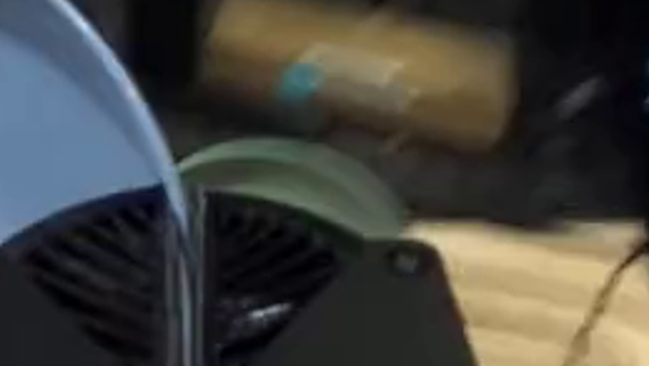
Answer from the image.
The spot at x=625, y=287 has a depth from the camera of 0.72m.
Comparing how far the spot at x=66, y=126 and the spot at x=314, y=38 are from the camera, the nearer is the spot at x=66, y=126.
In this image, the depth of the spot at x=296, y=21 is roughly 2.06m.
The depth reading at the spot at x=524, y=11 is 2.44m.
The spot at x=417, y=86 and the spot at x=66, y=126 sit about 1.81m from each other.
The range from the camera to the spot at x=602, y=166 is 2.10m.
